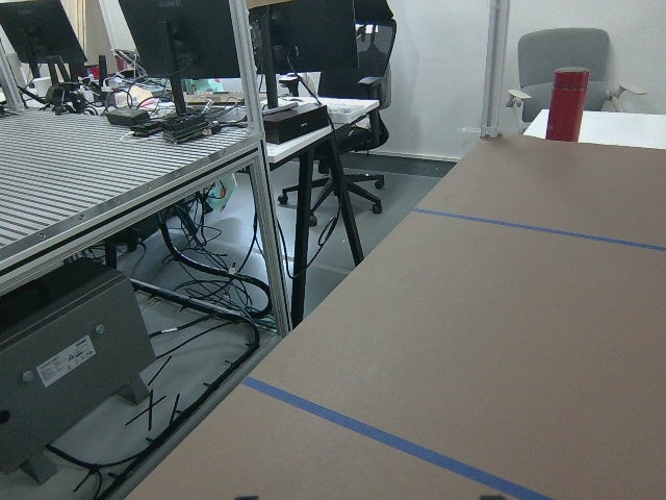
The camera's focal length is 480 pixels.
What distance is point (287, 26) from the camera at, in m? -> 1.58 meters.
What distance is point (45, 361) from the camera at, in m? -> 1.14 meters.
What distance is point (155, 416) from the camera at, in m? -> 1.38 meters.
What distance is point (36, 193) from the camera at, in m? -> 1.03 meters.
What distance is point (312, 146) from the camera at, in m? -> 1.54 meters.
What distance is point (189, 406) from the camera at, in m? -> 1.39 meters.
